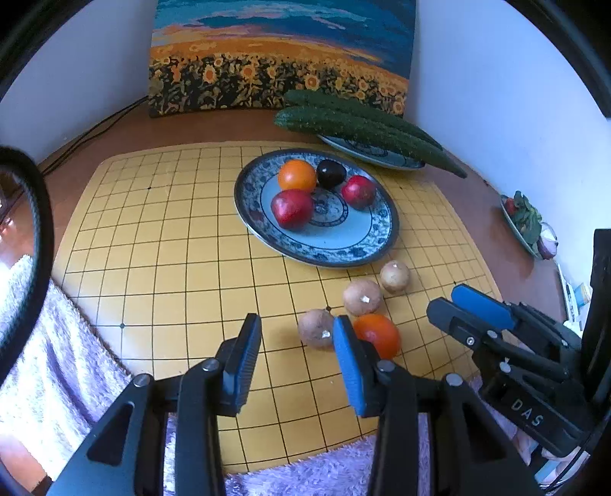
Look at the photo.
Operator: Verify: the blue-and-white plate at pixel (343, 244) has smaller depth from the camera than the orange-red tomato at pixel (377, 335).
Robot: No.
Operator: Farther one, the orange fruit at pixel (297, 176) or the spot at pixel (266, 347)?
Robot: The orange fruit at pixel (297, 176).
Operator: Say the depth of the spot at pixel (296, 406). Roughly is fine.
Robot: ~12 cm.
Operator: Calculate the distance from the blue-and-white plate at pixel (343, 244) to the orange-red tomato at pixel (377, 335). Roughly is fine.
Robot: ~9 cm.
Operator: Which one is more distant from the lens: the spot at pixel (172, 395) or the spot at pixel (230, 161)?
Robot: The spot at pixel (230, 161).
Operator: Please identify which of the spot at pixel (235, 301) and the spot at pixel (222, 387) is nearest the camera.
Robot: The spot at pixel (222, 387).
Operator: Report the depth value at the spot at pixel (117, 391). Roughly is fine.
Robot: ~9 cm.
